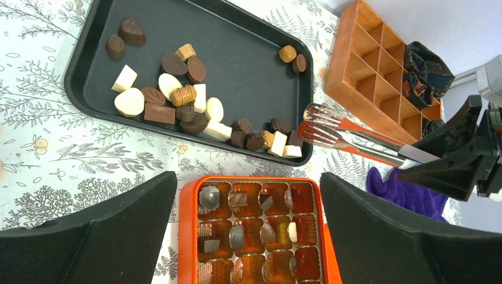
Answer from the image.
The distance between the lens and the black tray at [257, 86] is 419 millimeters.
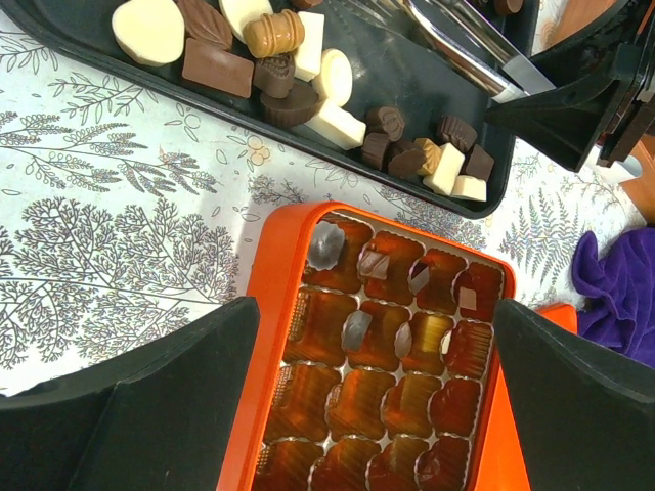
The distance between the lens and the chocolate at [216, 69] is 233 millimeters.
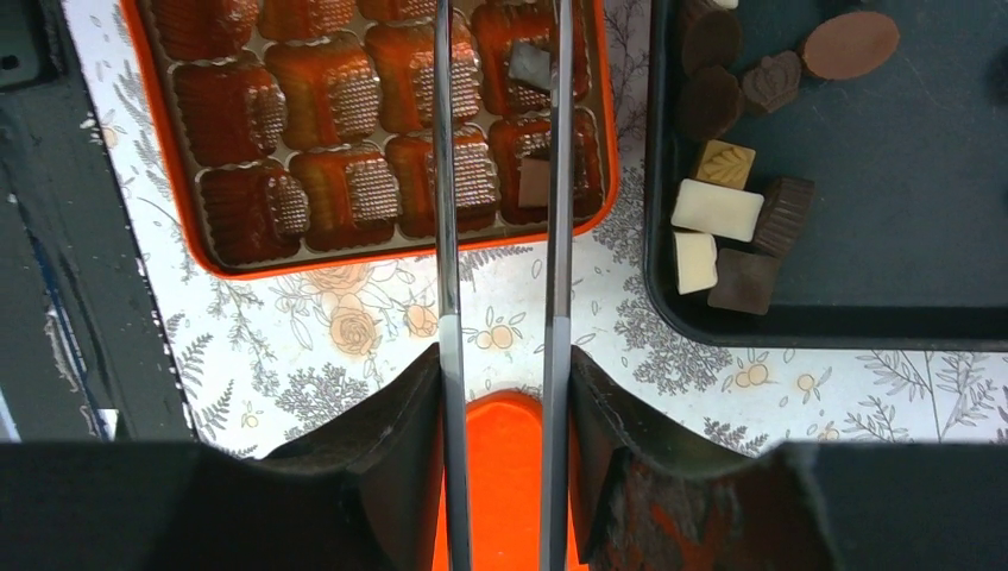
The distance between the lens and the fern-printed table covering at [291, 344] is 289 millimeters.
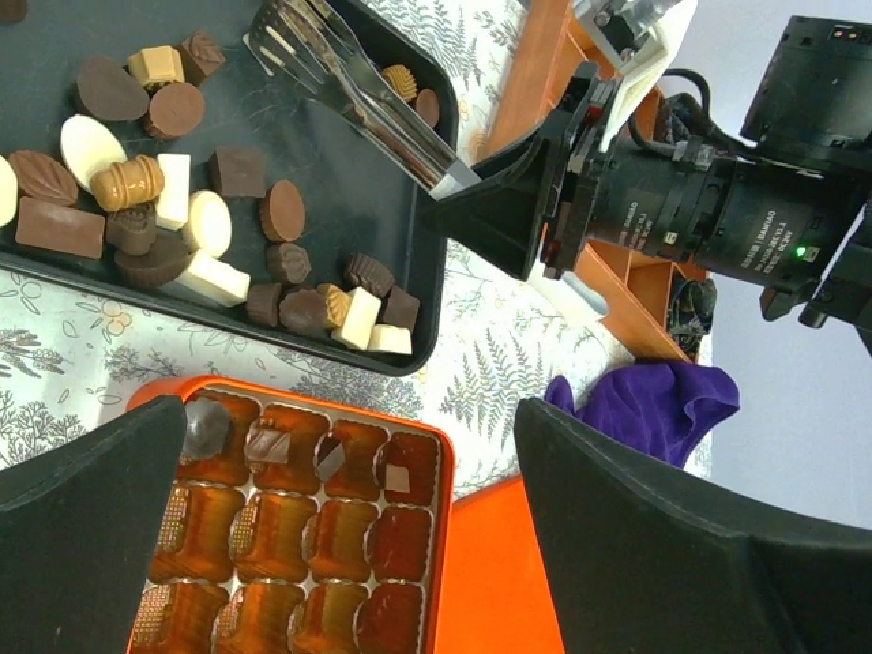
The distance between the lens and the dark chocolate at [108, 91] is 284 millimeters.
